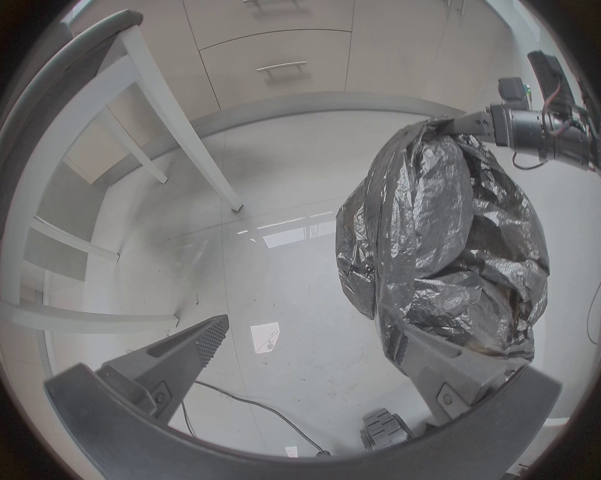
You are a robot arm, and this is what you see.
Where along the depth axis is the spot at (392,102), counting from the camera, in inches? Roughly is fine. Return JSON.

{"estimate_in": 21}

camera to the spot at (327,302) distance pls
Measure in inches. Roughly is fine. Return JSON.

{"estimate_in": 13}

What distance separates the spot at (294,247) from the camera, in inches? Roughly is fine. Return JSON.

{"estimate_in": 15}

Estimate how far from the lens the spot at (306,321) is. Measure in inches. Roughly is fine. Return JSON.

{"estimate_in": 12}

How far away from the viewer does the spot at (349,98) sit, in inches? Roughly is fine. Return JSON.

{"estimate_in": 20}

